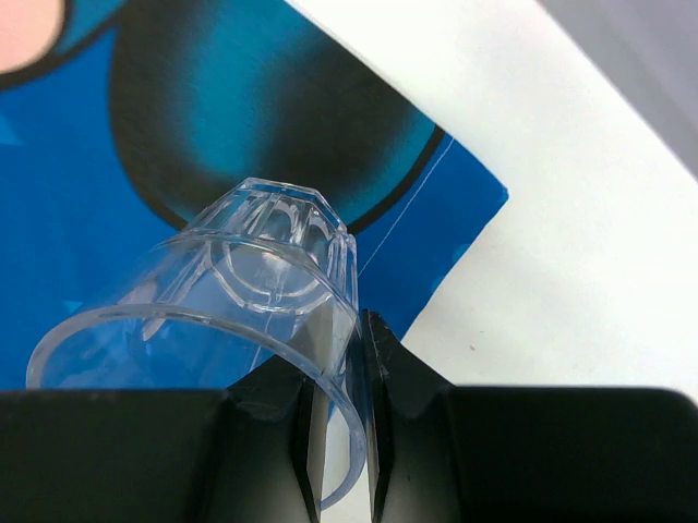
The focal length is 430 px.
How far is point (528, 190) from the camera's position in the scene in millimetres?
240

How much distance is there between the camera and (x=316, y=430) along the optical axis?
0.299ft

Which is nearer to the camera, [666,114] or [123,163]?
[123,163]

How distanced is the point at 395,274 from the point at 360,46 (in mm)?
115

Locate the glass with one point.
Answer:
(251,289)

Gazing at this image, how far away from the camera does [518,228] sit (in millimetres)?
245

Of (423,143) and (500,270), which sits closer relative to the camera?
(423,143)

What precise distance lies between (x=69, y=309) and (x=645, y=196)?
12.83 inches

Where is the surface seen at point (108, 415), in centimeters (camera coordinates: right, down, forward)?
(-1.8, 1.2, 3.3)

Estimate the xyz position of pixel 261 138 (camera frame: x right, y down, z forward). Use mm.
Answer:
(-39, -57, 201)

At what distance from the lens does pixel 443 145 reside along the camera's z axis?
0.725 ft

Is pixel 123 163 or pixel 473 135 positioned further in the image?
pixel 473 135

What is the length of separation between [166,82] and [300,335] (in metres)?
0.139

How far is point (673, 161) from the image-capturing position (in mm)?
259

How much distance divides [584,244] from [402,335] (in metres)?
0.124

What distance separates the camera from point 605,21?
0.225 meters

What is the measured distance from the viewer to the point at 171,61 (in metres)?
0.185

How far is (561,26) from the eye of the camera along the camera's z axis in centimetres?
22.1
